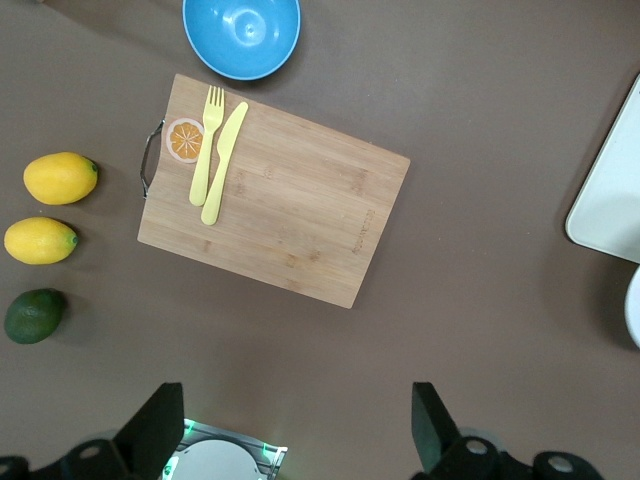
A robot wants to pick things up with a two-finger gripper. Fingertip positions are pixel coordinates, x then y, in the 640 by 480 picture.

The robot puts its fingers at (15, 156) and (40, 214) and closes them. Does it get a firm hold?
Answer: No

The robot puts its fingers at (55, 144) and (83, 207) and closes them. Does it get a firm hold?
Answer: Yes

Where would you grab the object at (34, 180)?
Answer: [[55, 145], [76, 209]]

